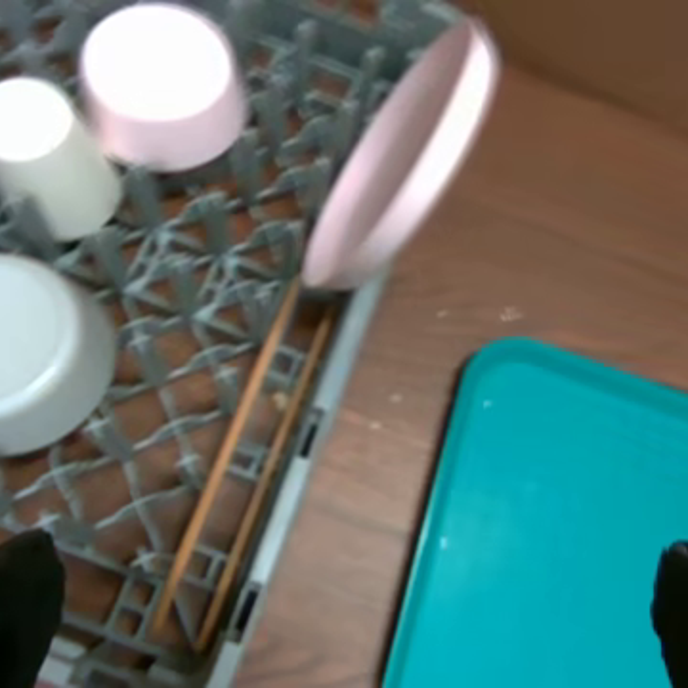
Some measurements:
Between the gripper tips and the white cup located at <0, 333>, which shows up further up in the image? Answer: the white cup located at <0, 333>
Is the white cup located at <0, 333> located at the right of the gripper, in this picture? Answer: no
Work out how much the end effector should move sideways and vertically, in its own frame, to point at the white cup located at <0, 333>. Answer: 0.194 m to the left, 0.068 m down
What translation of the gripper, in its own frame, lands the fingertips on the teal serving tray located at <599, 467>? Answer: 0.178 m to the right, 0.214 m down, 0.306 m forward
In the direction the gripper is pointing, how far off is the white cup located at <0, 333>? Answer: 0.230 m
